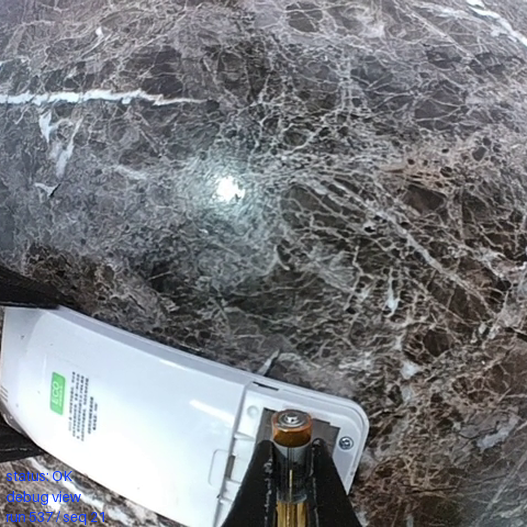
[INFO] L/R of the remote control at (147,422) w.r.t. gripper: left
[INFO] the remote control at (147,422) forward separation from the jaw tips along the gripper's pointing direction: 0.9 centimeters
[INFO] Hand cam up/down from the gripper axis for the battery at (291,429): up
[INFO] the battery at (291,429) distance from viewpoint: 8.8 centimeters
